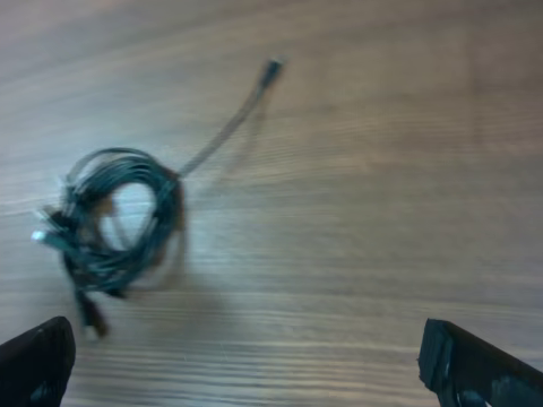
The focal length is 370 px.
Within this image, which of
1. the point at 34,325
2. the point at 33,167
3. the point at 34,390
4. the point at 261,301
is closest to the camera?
the point at 34,390

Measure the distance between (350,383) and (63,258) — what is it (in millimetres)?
254

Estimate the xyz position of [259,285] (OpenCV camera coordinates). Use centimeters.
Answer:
(-0.9, 6.1, 27.2)

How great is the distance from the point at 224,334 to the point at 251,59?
0.736 ft

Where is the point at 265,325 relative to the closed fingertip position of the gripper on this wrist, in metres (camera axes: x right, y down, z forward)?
(0.000, 0.053, 0.171)

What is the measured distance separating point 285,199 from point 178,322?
0.420 ft

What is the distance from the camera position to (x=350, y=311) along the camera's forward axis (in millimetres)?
252

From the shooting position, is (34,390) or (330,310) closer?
(34,390)

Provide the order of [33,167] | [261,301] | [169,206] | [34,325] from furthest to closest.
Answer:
1. [33,167]
2. [34,325]
3. [169,206]
4. [261,301]

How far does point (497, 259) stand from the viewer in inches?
9.25

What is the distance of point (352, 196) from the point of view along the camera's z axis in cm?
26.6

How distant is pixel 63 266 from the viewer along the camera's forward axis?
0.320 m

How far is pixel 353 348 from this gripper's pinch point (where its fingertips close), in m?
0.175

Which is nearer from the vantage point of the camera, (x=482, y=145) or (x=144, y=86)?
(x=482, y=145)

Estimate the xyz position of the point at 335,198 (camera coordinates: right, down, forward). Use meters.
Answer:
(0.046, -0.004, 0.269)

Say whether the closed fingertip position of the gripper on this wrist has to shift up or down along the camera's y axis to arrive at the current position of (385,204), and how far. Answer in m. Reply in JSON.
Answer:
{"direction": "up", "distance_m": 0.034}

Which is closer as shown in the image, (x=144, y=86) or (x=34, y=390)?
(x=34, y=390)

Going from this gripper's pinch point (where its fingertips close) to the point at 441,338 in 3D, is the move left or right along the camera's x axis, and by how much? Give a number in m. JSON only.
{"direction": "right", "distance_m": 0.046}

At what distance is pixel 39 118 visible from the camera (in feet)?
1.207

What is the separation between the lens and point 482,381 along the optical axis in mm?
76

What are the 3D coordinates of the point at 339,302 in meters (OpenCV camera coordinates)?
(0.047, 0.068, 0.255)

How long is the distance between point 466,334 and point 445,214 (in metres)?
0.180

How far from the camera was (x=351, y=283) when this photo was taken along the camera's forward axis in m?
0.255

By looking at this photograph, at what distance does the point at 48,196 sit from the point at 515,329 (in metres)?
0.391

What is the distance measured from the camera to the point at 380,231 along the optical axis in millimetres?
257

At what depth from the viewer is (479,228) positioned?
0.241 meters

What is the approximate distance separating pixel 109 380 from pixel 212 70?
0.275 meters
